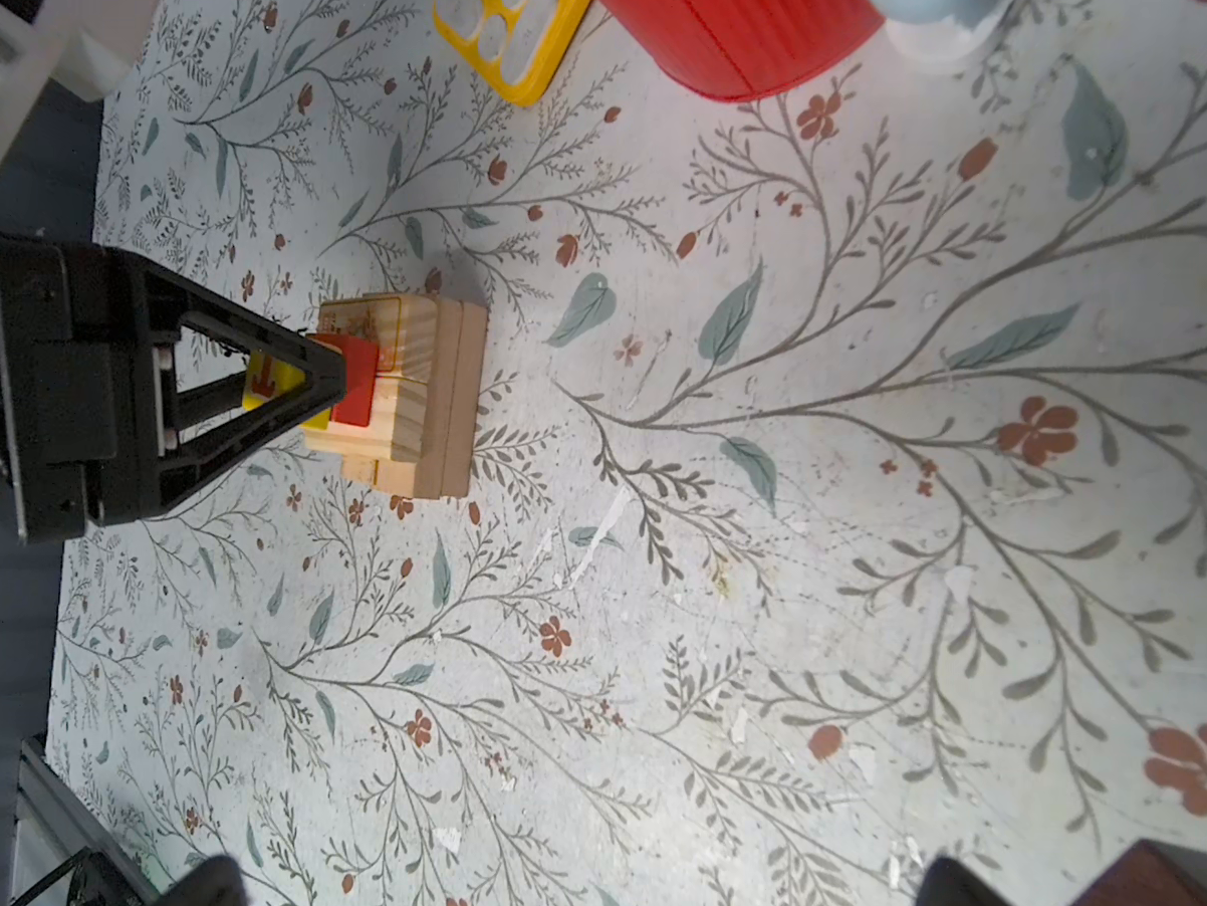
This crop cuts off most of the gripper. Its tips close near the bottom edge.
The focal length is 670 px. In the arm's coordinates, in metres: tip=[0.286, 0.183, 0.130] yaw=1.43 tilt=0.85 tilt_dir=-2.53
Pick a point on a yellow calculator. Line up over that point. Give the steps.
Yellow calculator: pixel (512, 2)
Going straight down, the gripper lands at: (838, 738)
Gap right in the picture ≈ -0.107 m
Gap up in the picture ≈ 0.254 m
Picture right, in the arm's axes = (cos(yaw), sin(yaw)) = (cos(1.43), sin(1.43)) = (0.140, 0.990)
Picture up, in the arm's axes = (-sin(yaw), cos(yaw)) = (-0.990, 0.140)
Move = gap right × picture right + gap up × picture up = -0.107 × (0.140, 0.990) + 0.254 × (-0.990, 0.140) = (-0.266, -0.070) m
Goal = tip + move = (0.286, 0.183) + (-0.266, -0.070) = (0.020, 0.113) m
Length of the move = √((-0.266)² + (-0.070)²) = 0.275 m
Lined up before moving (within 0.02 m)? 0.275 ≥ 0.02, so no
